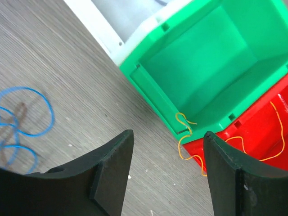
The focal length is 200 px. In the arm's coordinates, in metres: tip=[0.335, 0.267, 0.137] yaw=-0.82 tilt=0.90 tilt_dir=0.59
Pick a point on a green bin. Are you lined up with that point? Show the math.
Green bin: at (207, 67)
Spot straight below the gripper: (150, 124)
Gap right in the picture ~ 0.080 m
Gap up in the picture ~ 0.080 m
Picture right, in the arm's axes = (cos(yaw), sin(yaw)) = (cos(-0.82), sin(-0.82)) = (0.682, -0.731)
Picture up, in the arm's axes = (-sin(yaw), cos(yaw)) = (0.731, 0.682)
Move = gap right * picture right + gap up * picture up = 0.080 * (0.682, -0.731) + 0.080 * (0.731, 0.682) = (0.113, -0.004) m
New position = tip + move = (0.335, 0.267) + (0.113, -0.004) = (0.448, 0.263) m
Length of the move = sqrt(0.113**2 + (-0.004)**2) = 0.113 m
Lined up (within 0.02 m)? 0.113 >= 0.02, so no
